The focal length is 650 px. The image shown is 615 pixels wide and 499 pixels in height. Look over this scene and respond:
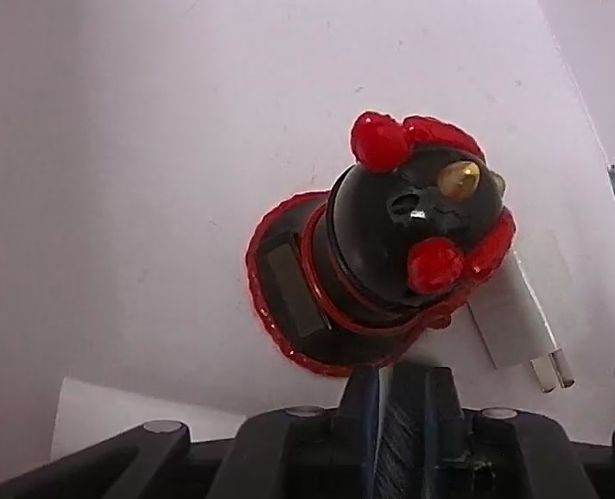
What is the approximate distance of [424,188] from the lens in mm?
183

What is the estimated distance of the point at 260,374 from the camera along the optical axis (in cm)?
23.8

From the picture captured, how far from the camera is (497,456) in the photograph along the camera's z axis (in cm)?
9.8

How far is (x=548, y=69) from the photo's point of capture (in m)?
0.343

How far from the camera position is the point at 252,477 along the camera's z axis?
82 millimetres

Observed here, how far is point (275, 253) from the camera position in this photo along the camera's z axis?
0.773 ft

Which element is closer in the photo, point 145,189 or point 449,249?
point 449,249

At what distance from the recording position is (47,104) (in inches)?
9.74

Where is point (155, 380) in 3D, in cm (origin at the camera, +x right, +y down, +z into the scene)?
(-5.6, 4.7, 22.6)

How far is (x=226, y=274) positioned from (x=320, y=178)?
2.37 inches

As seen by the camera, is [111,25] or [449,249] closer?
[449,249]

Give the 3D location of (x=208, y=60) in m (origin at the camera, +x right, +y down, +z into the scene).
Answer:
(-0.046, -0.084, 0.278)

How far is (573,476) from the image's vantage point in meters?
0.078

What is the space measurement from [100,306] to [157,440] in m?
0.147

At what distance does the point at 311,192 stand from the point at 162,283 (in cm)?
7.4

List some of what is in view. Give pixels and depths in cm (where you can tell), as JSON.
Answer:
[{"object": "white card", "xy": [129, 420]}, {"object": "white plug adapter", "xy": [514, 321], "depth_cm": 24.0}]

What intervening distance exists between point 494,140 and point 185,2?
16.7 centimetres

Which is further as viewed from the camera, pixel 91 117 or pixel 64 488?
pixel 91 117
